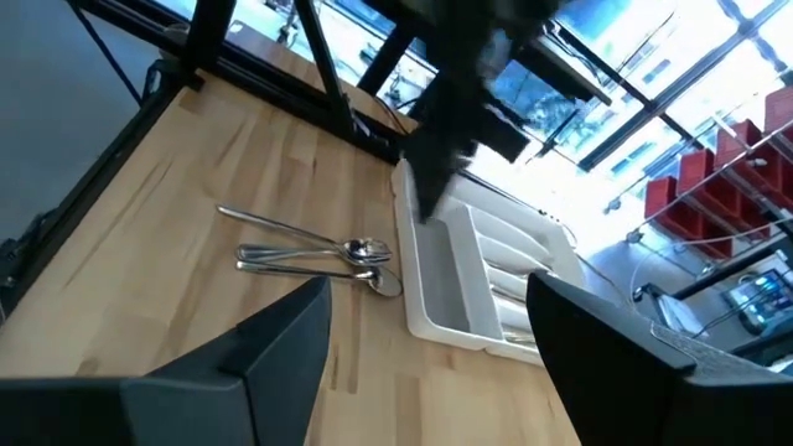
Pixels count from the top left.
[INFO] TCP to the spoon @ (384, 283) along tool axis: 34 cm.
[INFO] the spoon @ (384, 283) left-right relation to gripper: Left.
